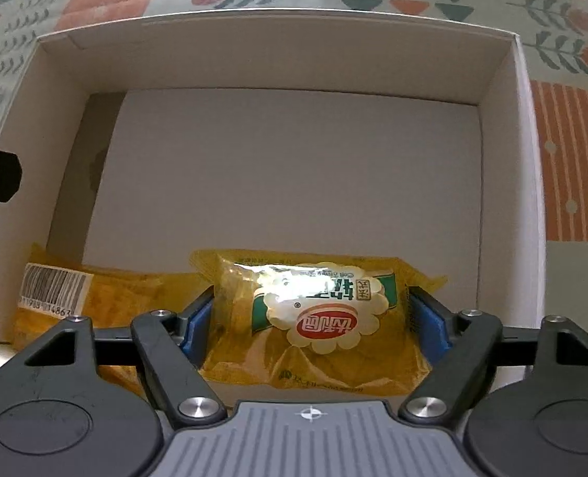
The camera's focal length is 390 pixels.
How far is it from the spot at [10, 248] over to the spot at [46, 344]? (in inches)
5.8 inches
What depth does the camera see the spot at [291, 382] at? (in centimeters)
11.8 centimeters
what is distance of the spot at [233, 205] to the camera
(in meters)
0.196 meters
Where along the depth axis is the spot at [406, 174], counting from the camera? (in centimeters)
18.6 centimeters
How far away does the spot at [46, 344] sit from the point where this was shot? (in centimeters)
7.4 centimeters
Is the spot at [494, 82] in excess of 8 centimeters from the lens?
yes
